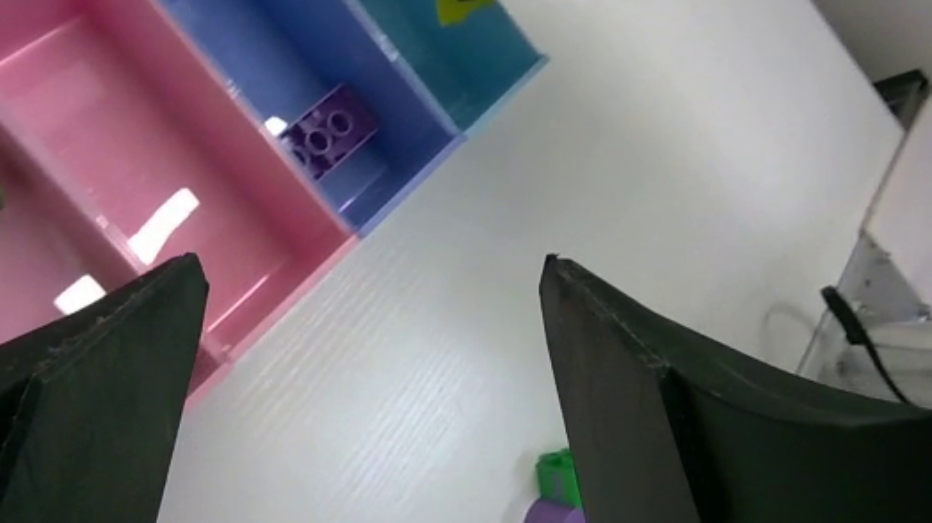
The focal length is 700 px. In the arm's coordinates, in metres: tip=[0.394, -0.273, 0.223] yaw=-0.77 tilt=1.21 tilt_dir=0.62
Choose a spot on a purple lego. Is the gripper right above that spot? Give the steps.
Purple lego: at (337, 123)
Where the gripper would land: (226, 332)
Error right in the image ≈ 0.059 m
Error up in the image ≈ 0.114 m
Image right, in the arm's axes = (cos(yaw), sin(yaw)) = (cos(-0.77), sin(-0.77)) = (0.718, -0.696)
Image up, in the arm's axes = (-sin(yaw), cos(yaw)) = (0.696, 0.718)
Move = error right × image right + error up × image up = 0.059 × (0.718, -0.696) + 0.114 × (0.696, 0.718) = (0.122, 0.041) m
Goal = tip + move = (0.394, -0.273) + (0.122, 0.041) = (0.516, -0.232) m
Length of the move = √(0.122² + 0.041²) = 0.129 m
Lined up (within 0.02 m)? 0.129 ≥ 0.02, so no
